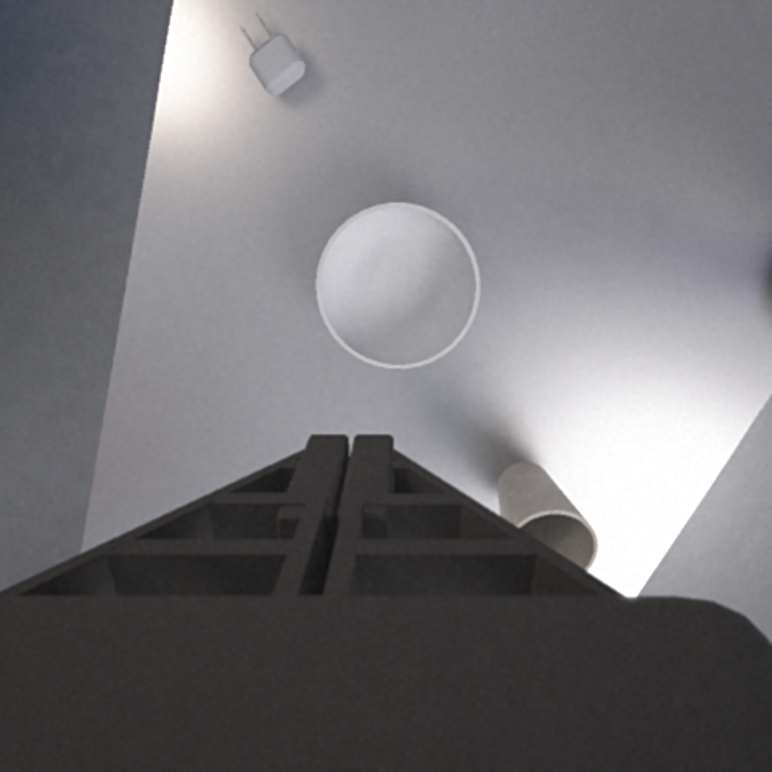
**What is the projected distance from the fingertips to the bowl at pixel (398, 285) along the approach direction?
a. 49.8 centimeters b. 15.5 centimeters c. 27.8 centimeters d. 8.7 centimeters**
c. 27.8 centimeters

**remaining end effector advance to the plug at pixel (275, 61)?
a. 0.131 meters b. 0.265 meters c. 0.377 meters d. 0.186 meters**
b. 0.265 meters

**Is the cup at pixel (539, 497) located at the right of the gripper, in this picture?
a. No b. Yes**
b. Yes

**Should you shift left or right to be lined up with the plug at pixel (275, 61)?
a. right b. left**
b. left

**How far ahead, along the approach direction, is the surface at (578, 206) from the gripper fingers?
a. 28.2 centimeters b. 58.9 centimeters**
a. 28.2 centimeters

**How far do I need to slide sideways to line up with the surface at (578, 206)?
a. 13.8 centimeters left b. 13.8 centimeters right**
b. 13.8 centimeters right

